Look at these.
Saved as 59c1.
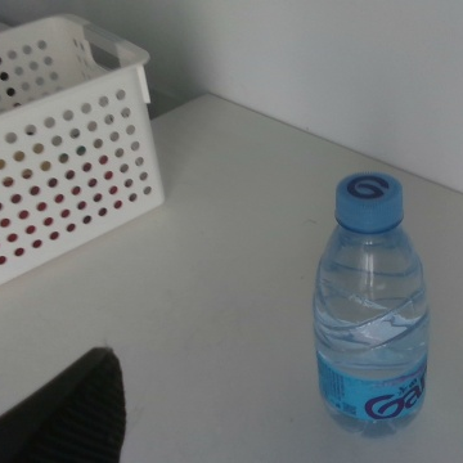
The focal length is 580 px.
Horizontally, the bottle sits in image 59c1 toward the right.
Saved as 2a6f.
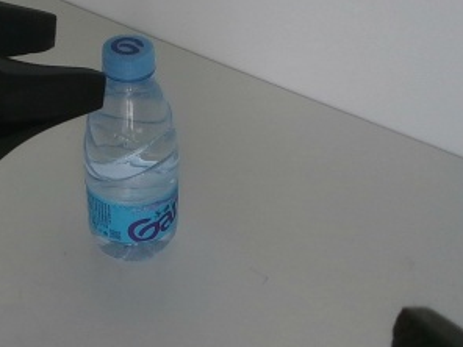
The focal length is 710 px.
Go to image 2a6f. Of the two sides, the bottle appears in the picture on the left.
